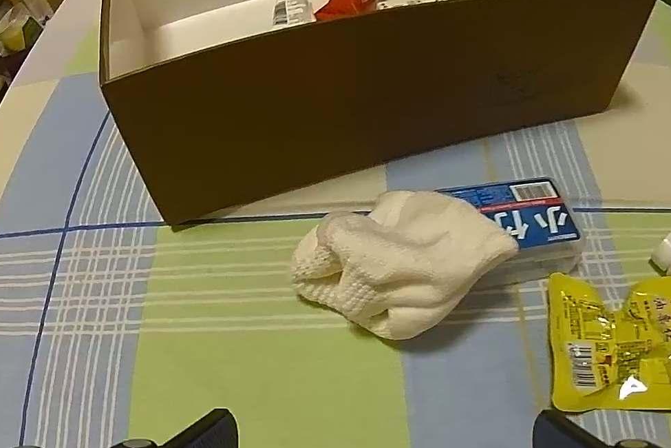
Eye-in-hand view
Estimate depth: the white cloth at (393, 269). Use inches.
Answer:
It's about 8.8 inches away.
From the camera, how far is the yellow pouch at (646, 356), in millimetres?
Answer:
Roughly 256 millimetres.
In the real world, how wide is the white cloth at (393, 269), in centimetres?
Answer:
8.3 centimetres or so.
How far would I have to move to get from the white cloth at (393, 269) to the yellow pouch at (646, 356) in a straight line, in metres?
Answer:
Best guess: 0.151 metres.
